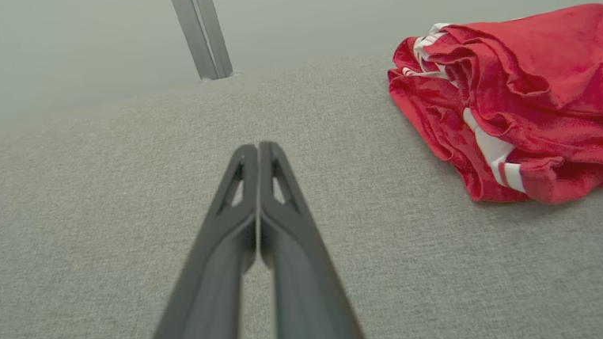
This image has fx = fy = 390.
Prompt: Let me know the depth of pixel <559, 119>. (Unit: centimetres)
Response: Around 25.5 centimetres.

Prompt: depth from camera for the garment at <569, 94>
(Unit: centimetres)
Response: Around 24.7 centimetres.

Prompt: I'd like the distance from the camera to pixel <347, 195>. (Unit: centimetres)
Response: Around 29.6 centimetres.

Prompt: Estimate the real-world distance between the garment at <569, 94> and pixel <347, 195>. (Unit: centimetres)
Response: Around 14.8 centimetres.

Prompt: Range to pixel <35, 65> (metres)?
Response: Around 0.761 metres.

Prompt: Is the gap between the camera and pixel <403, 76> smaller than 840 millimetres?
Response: Yes.

